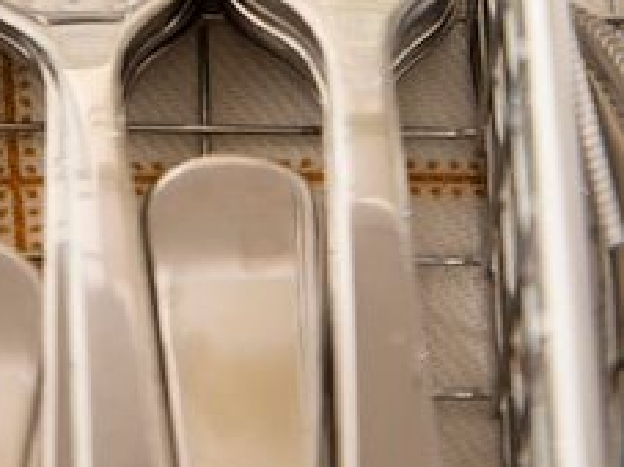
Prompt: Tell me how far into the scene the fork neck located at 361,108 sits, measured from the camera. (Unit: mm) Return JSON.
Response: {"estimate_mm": 340}

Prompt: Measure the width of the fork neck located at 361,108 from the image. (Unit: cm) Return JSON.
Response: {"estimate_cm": 0.7}

